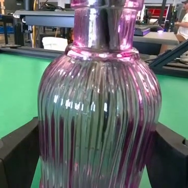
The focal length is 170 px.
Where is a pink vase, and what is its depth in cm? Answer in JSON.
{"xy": [99, 120], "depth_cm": 7.2}
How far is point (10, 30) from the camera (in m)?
4.36
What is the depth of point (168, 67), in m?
0.44
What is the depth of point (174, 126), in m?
0.21
